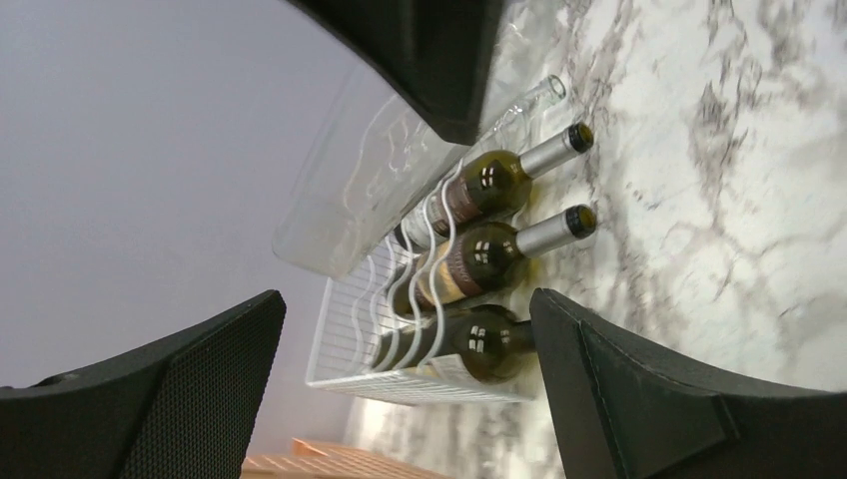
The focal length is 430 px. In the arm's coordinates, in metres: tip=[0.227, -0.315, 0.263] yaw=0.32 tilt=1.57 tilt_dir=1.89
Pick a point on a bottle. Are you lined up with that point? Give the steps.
Bottle: at (489, 190)
Where the gripper would land, going straight down: (745, 426)
Gap right in the image ≈ -0.110 m
Gap up in the image ≈ 0.263 m
Image right, in the arm's axes = (cos(yaw), sin(yaw)) = (cos(0.32), sin(0.32)) = (0.949, 0.315)
Image up, in the arm's axes = (-sin(yaw), cos(yaw)) = (-0.315, 0.949)
Move = gap right × image right + gap up × image up = -0.110 × (0.949, 0.315) + 0.263 × (-0.315, 0.949) = (-0.187, 0.215) m
New position = tip + move = (0.227, -0.315) + (-0.187, 0.215) = (0.040, -0.100) m
Length of the move = √((-0.187)² + 0.215²) = 0.285 m
Lined up (within 0.02 m)? 0.285 ≥ 0.02, so no
